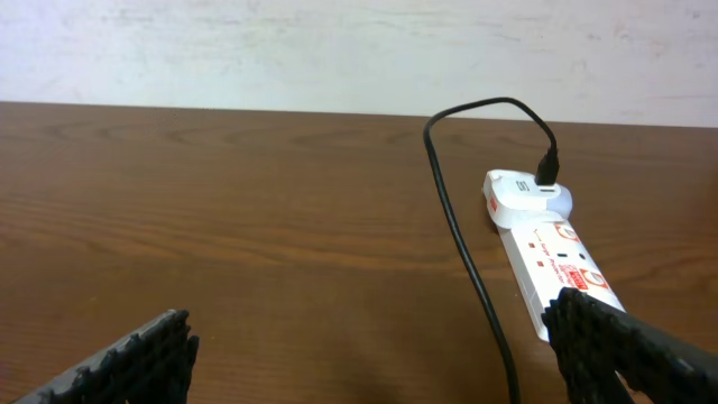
In the direction the fingers point, how far is the white adapter at pixel (x=554, y=265) ahead of the jaws? Give it in cm. Roughly is fine. Just the number.
18
If the gripper were to line up with the white adapter at pixel (x=554, y=265), would it shift left or right?
right
